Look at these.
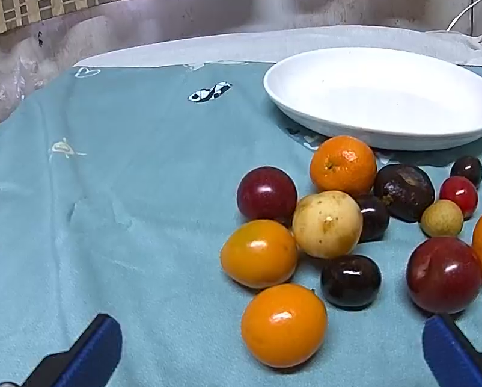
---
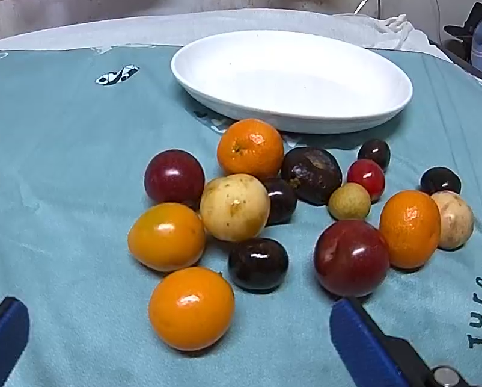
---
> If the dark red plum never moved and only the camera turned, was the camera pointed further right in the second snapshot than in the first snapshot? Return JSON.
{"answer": "yes"}
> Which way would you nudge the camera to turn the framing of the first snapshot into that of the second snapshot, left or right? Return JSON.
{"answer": "right"}
